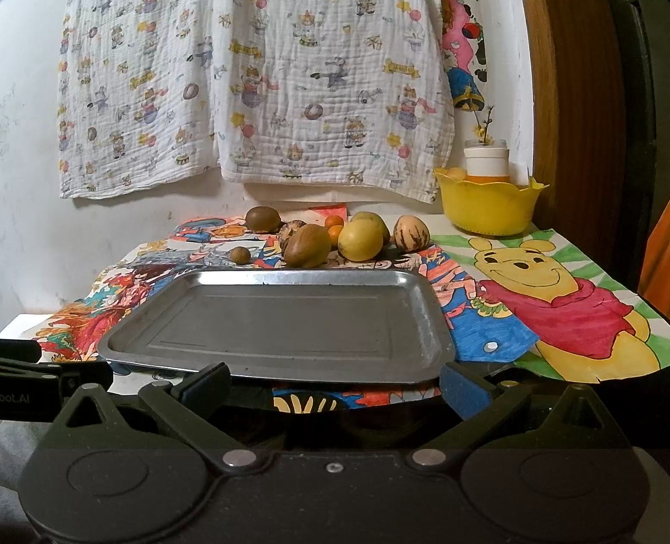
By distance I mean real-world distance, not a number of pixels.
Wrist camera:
The direct distance between the point at (154,402) and the point at (123,301) works out to 36.9 cm.
In this image, the depth of the point at (144,403) is roughly 7.1 cm.
The camera sees the point at (154,402) at a depth of 7.1 cm.
The distance between the lens and the point at (123,301) is 35.9 cm.
The scene depth at the point at (205,206) is 67.9 cm.
The distance from the camera to the point at (289,391) is 20.9 cm.
